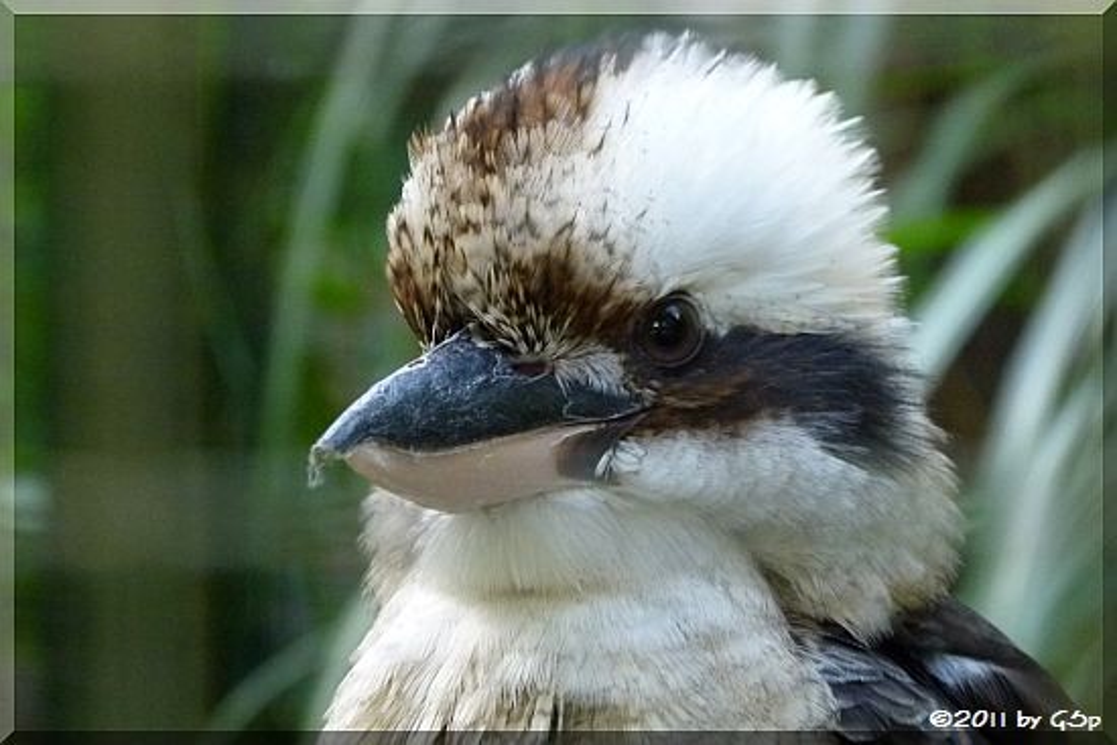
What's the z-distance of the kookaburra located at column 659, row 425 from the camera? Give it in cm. 40.6
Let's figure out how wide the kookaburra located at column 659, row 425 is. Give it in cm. 12.0
